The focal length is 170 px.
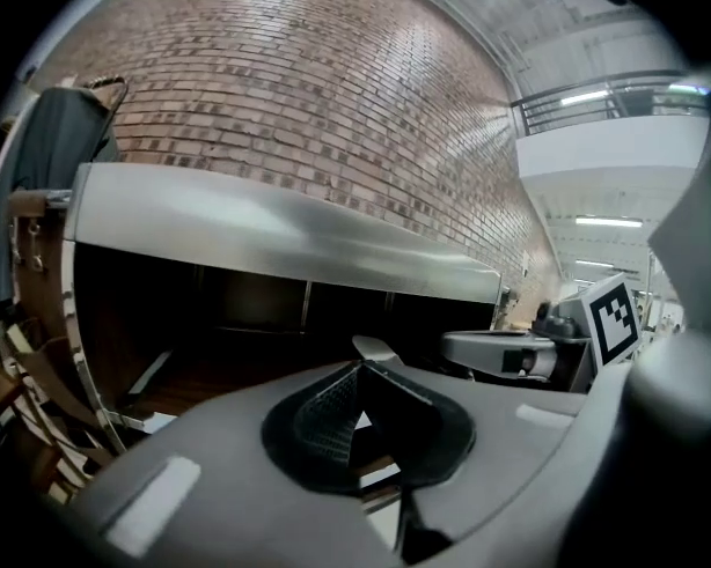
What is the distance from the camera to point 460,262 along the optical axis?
0.874 feet

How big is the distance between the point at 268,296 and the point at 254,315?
7.8 cm

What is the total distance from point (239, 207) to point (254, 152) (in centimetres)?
63.0

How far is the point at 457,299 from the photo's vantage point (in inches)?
11.02

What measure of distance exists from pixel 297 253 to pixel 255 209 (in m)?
0.053

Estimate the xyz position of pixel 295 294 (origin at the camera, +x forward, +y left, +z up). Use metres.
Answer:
(0.580, 0.204, -0.036)

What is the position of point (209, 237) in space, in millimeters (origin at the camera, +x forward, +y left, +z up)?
(117, 121, 38)

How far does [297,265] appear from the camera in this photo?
156 millimetres

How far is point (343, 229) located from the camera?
0.168m

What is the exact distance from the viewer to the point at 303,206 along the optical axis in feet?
0.481

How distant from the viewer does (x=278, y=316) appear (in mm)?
563

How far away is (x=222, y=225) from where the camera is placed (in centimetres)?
12.0

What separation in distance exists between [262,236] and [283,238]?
18 millimetres

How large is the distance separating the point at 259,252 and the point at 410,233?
0.556 ft

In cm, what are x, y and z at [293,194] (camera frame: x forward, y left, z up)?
(14.0, 5.5, 7.9)

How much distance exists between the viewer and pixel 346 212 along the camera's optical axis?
16.6 centimetres

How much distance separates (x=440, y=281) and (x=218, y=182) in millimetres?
292

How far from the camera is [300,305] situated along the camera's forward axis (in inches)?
23.35
